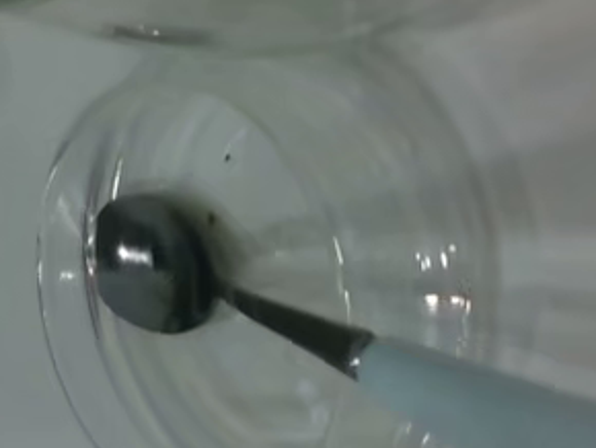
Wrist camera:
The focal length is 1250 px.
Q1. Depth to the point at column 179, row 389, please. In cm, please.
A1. 23.5 cm or so.

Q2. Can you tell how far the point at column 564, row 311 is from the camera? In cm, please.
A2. Somewhere near 18.0 cm.

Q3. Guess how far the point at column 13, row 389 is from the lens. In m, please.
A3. The depth is 0.272 m.

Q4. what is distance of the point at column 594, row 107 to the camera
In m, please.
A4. It's about 0.174 m away.

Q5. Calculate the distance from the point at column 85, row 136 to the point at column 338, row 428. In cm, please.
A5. I get 7.9 cm.

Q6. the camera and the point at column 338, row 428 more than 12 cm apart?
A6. yes

